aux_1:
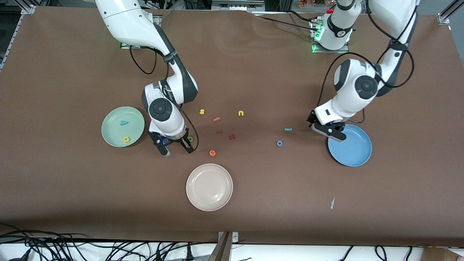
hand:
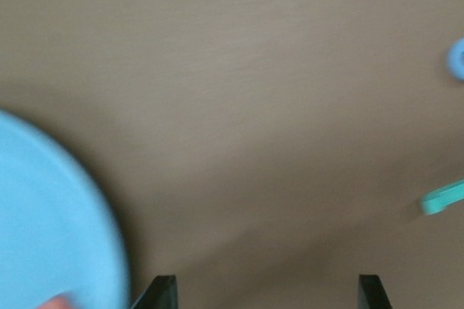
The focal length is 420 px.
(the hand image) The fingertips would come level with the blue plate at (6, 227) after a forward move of 7 cm.
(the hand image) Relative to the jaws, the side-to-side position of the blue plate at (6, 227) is 15 cm left.
